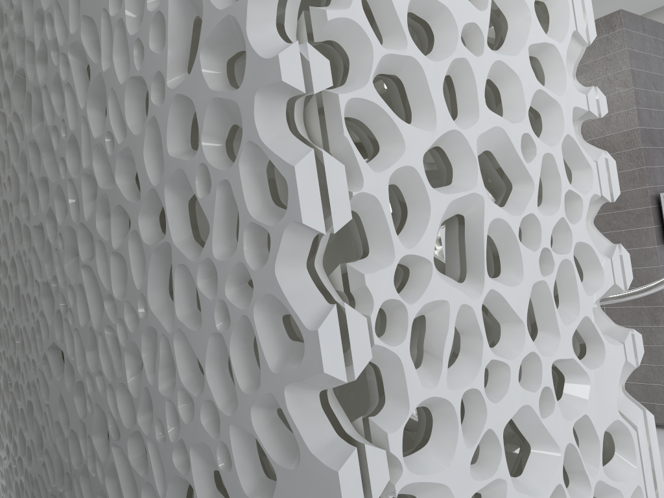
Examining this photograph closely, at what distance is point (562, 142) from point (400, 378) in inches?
37.2

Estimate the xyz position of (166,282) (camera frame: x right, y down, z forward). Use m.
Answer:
(-0.48, 0.10, 1.66)

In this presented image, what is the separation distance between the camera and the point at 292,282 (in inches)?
44.2

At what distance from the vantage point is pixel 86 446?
2437mm

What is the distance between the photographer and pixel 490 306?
4.66ft

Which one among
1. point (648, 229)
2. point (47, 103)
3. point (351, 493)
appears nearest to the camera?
point (351, 493)

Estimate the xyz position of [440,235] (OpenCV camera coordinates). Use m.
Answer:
(1.00, -0.12, 5.28)

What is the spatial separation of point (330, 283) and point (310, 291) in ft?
0.27

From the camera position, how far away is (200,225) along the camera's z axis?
1.53 m

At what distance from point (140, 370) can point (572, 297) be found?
1365 mm

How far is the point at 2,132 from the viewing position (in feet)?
9.97

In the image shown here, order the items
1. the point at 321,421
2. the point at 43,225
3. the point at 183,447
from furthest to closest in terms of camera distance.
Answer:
1. the point at 43,225
2. the point at 183,447
3. the point at 321,421

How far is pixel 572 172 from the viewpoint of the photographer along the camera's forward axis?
1.75 m

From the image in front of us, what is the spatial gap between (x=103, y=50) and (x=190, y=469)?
1.26 m

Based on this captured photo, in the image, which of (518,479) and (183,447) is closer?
(518,479)

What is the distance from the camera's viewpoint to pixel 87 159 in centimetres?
201

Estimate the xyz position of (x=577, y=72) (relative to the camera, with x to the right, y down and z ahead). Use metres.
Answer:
(1.75, -1.26, 4.10)

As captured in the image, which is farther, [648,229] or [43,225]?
[648,229]

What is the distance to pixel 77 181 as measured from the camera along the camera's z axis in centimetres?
208

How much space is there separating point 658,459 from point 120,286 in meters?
1.82

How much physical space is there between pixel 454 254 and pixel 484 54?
0.51 m

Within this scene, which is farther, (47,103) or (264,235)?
(47,103)

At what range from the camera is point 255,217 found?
3.84 ft
